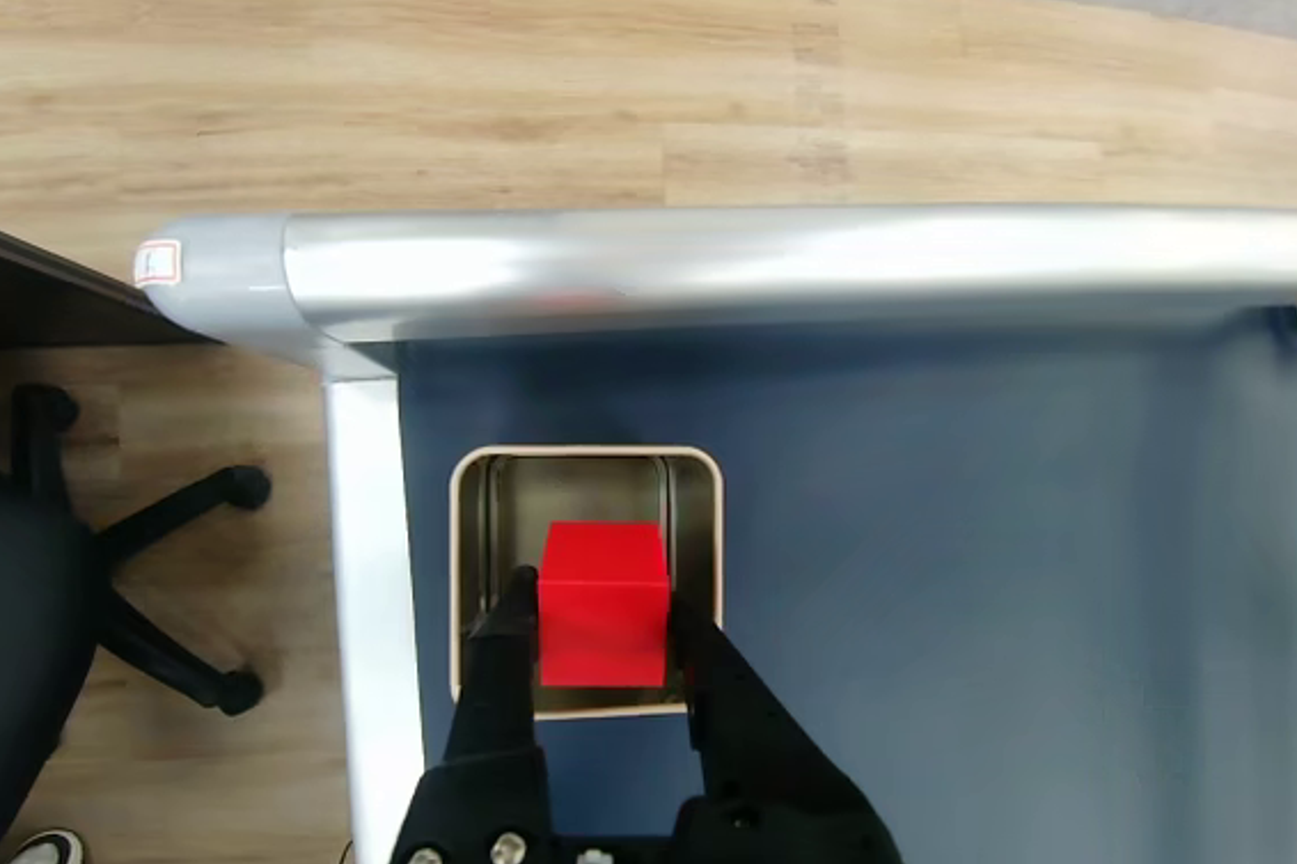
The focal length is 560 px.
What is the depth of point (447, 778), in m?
0.091
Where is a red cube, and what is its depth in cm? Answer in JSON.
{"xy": [606, 658], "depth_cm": 15.2}
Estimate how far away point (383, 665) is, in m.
0.228
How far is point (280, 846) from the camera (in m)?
0.788
